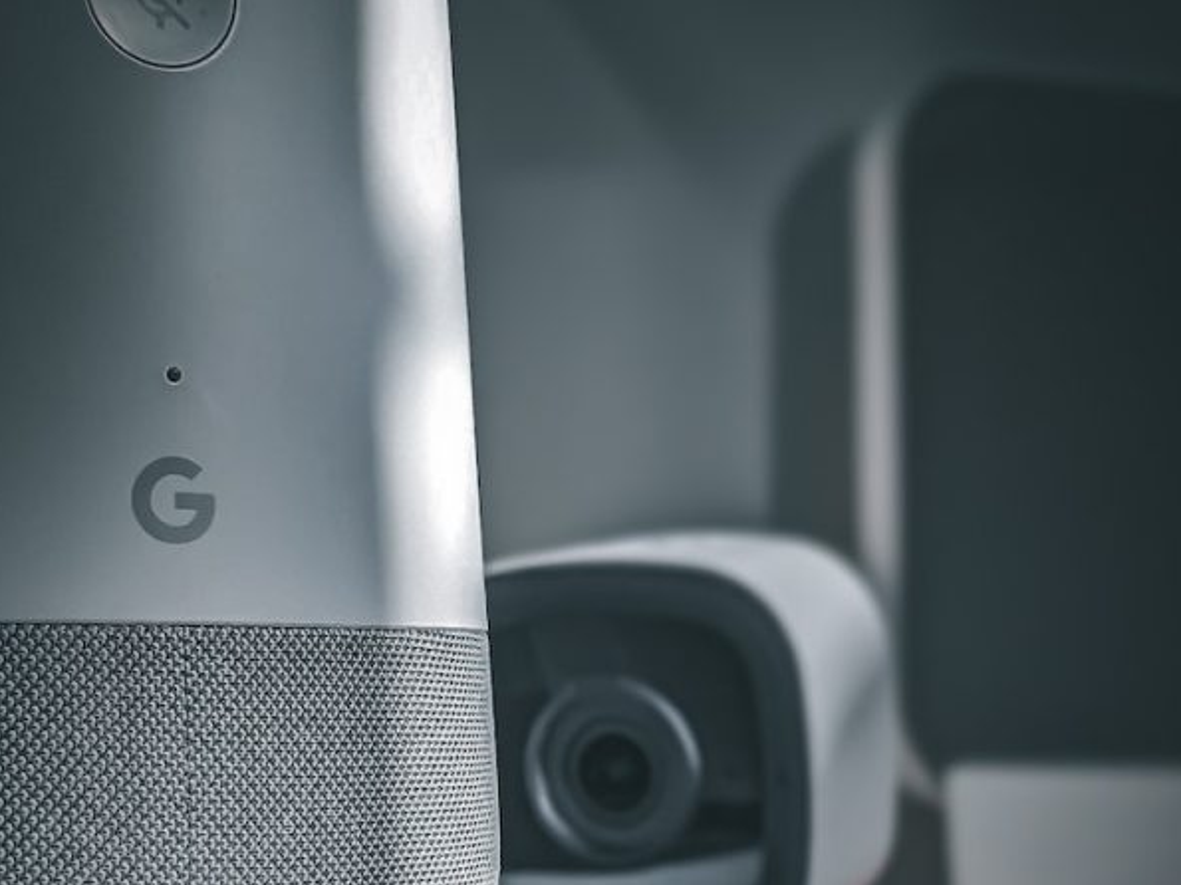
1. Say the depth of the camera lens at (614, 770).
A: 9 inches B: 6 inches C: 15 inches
C: 15 inches
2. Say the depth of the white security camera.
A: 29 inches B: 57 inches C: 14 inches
C: 14 inches
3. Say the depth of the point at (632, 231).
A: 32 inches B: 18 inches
B: 18 inches
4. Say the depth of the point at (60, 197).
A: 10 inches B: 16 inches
A: 10 inches
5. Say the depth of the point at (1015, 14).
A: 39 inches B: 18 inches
B: 18 inches
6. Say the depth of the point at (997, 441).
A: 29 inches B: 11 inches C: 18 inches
C: 18 inches
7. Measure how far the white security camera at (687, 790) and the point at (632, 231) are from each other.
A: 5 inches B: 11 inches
A: 5 inches
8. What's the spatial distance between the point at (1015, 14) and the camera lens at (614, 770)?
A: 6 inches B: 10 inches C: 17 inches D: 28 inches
A: 6 inches
